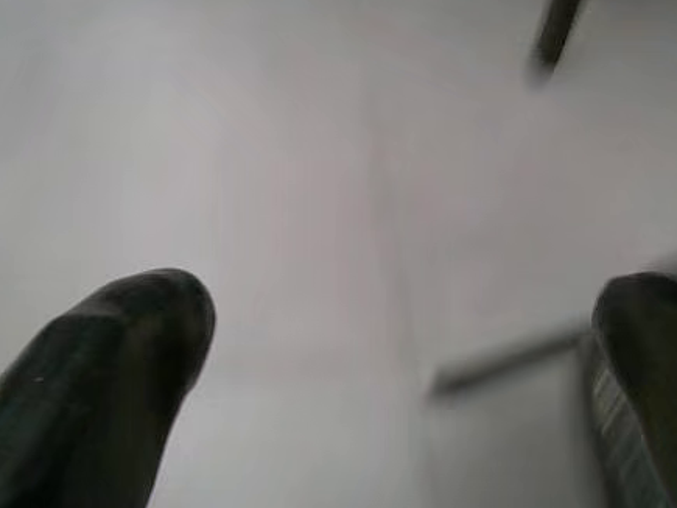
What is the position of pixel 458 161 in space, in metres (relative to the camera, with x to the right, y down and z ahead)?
(0.154, -0.119, 0.798)

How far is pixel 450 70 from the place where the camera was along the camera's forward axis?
0.828 m

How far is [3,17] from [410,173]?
60.3 centimetres

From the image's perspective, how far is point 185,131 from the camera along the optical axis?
81.6 centimetres

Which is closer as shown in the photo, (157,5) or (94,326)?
(94,326)

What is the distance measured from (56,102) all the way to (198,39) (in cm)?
20.3

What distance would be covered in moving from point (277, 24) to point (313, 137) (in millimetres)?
178

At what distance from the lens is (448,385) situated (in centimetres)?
69.5

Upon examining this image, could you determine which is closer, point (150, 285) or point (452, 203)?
point (150, 285)

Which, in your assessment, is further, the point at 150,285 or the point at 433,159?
the point at 433,159

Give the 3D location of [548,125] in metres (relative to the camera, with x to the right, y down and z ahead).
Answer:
(0.277, -0.169, 0.811)

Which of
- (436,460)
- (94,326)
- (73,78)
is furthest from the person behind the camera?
(73,78)

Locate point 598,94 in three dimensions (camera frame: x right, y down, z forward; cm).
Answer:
(35.0, -21.4, 82.2)

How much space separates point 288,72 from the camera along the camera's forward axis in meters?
0.831

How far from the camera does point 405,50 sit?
836mm

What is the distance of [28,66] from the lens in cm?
85.4

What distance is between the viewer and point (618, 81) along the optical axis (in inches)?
32.53

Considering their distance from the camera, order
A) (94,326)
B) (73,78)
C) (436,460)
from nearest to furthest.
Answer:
1. (94,326)
2. (436,460)
3. (73,78)

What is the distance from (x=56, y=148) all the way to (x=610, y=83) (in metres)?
0.736

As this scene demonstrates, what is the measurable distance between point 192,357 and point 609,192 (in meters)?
0.790

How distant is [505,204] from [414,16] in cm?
29.3

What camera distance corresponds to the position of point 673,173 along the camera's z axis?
795mm

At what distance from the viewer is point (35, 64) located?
854 mm
